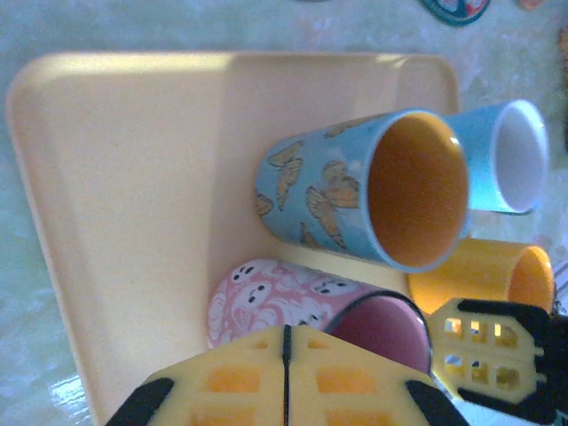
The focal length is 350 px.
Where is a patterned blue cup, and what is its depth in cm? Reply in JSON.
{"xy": [351, 208], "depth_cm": 16.4}
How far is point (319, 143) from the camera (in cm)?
19.5
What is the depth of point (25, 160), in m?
0.177
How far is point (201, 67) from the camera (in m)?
0.228
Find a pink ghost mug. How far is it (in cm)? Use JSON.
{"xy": [269, 292], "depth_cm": 19.2}
